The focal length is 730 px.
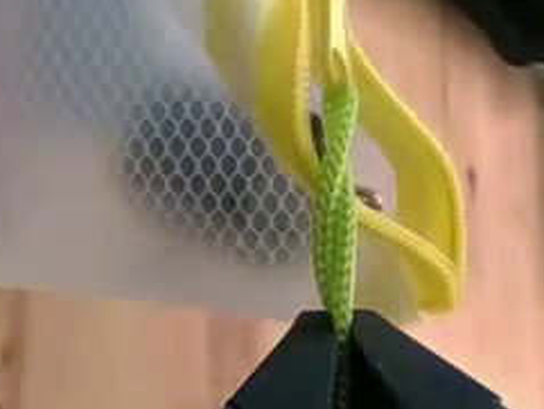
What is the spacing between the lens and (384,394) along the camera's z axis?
0.08 m

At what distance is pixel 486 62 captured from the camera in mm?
486

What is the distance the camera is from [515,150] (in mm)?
499

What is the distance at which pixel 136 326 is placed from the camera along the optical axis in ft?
0.99

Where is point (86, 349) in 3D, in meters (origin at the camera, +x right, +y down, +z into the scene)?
(-0.073, 0.057, 0.286)

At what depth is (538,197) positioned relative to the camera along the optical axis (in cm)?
51.3

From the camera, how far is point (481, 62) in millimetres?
482

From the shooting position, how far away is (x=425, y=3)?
44.9cm

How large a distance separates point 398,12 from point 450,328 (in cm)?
19.0

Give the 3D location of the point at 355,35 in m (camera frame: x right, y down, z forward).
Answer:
(0.046, -0.093, 0.405)

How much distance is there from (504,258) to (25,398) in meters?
0.32

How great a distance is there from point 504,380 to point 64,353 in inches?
11.80

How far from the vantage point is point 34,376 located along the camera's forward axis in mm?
272

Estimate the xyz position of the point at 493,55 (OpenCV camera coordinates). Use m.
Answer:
(0.149, -0.100, 0.493)

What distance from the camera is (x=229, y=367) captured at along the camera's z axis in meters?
0.33

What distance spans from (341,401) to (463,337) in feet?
1.23
